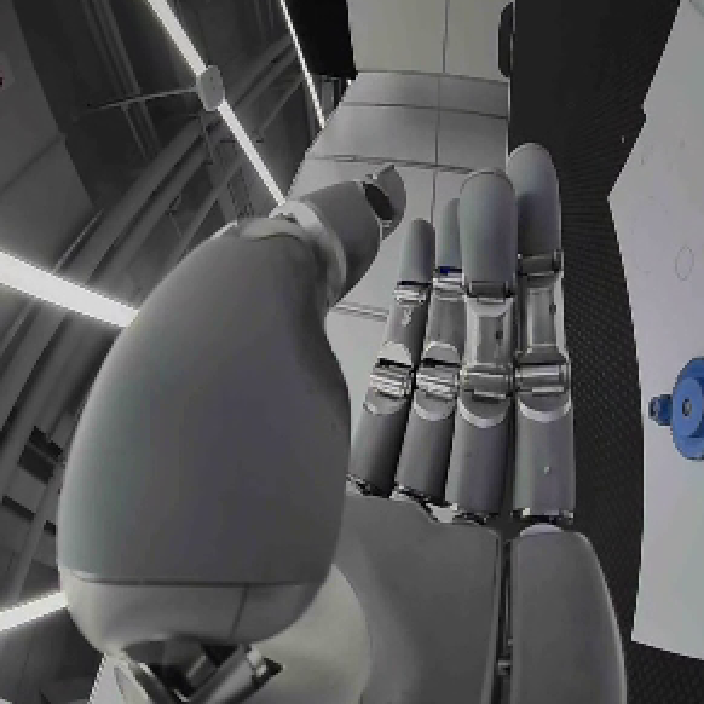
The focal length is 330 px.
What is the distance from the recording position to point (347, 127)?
1931 mm

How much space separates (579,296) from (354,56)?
66.28 inches

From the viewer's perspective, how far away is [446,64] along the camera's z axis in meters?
1.36

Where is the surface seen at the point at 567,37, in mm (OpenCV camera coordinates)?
(378, -409, 383)

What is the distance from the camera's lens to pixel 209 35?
2.79m

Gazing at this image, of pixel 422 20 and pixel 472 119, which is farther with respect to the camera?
pixel 472 119

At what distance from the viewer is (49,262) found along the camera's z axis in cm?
159.6

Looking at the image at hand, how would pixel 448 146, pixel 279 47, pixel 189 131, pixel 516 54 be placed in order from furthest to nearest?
pixel 279 47 → pixel 189 131 → pixel 448 146 → pixel 516 54

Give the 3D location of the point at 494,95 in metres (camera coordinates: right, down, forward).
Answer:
(0.991, -1.347, 1.820)

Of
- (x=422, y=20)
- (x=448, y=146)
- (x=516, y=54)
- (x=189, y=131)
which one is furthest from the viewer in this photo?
(x=189, y=131)

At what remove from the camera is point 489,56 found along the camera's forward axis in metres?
1.25

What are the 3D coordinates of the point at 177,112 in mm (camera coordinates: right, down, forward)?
(-1683, -1831, 2536)

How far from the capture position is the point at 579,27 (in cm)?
33.4

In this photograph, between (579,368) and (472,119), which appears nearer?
(579,368)

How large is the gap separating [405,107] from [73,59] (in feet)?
8.24

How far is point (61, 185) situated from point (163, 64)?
1.14m

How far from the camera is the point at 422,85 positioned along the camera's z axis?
195.5 cm

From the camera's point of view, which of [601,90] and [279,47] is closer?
[601,90]

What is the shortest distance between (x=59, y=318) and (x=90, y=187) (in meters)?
0.88

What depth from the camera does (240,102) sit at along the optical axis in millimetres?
3042

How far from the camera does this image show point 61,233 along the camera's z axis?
1.67m

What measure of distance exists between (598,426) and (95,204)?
2.91 m

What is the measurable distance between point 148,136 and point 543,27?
8.737 ft
